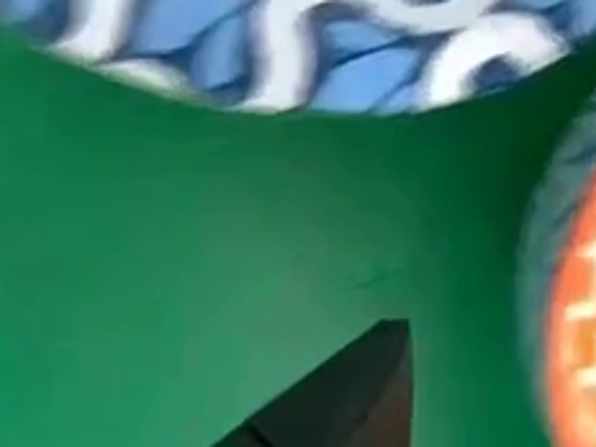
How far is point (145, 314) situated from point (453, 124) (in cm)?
8.2

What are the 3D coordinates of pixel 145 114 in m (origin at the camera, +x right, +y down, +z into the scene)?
(-0.031, -0.023, 0.188)

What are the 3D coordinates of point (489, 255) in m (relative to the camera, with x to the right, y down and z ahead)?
(0.046, 0.008, 0.196)

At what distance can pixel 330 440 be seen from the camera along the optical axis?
73mm

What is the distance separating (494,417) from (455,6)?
4.35 inches

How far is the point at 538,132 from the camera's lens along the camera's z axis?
187 millimetres

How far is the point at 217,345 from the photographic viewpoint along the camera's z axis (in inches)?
8.03

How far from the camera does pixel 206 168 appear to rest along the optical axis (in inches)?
7.54

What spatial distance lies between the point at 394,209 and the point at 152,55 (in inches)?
2.94

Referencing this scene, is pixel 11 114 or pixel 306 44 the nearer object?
pixel 306 44

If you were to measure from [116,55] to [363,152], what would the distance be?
0.067m

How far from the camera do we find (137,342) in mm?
204

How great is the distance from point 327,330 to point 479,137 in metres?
0.058

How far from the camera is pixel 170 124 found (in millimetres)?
188

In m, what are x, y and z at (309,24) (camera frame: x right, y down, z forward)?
(0.002, -0.033, 0.143)

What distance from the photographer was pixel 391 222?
0.639ft

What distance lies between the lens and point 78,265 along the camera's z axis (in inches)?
7.81

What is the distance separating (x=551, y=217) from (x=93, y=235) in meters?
0.102

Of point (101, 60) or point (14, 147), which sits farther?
point (14, 147)

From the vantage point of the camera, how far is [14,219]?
19.5 centimetres

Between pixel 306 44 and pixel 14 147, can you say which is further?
pixel 14 147
